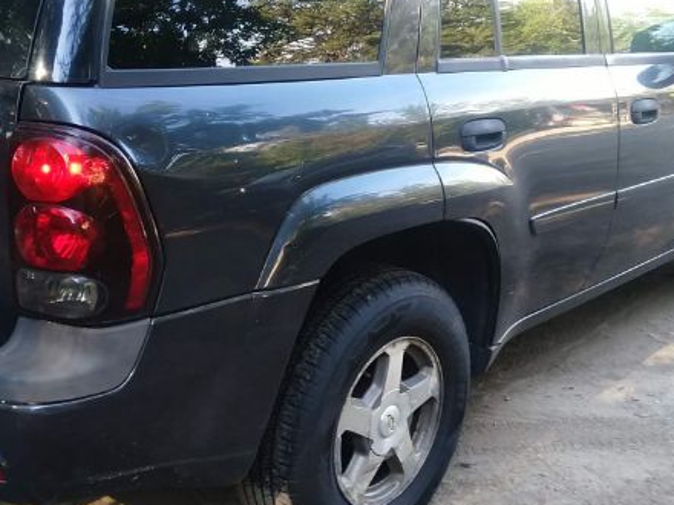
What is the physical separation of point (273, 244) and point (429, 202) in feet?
1.89

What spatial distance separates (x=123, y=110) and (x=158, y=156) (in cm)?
12

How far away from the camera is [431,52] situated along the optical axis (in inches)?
113

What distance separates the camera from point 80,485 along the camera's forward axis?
2.14 meters

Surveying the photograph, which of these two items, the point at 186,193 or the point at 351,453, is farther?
the point at 351,453

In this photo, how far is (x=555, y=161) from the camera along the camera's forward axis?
10.9ft

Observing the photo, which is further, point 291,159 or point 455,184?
point 455,184

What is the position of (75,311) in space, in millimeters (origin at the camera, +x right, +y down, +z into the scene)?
(-545, 123, 2078)

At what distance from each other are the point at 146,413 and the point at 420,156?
1.05m

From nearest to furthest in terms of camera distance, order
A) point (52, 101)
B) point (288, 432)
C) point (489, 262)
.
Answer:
1. point (52, 101)
2. point (288, 432)
3. point (489, 262)

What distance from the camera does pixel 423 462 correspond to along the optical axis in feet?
10.0

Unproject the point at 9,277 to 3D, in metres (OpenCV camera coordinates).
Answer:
(-0.70, 0.05, 2.13)

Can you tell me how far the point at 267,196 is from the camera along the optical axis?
231 cm

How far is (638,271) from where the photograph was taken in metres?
4.18

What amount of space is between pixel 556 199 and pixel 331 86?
1117mm

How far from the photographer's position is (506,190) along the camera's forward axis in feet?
10.1

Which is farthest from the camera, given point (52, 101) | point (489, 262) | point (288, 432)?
point (489, 262)

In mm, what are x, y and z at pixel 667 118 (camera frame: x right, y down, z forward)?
(1257, -511, 3943)

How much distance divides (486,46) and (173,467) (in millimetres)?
1608

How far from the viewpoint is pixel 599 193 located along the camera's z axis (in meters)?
3.58

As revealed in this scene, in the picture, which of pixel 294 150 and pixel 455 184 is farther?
pixel 455 184

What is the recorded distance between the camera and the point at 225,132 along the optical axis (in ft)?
7.33

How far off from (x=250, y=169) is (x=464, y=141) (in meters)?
0.86
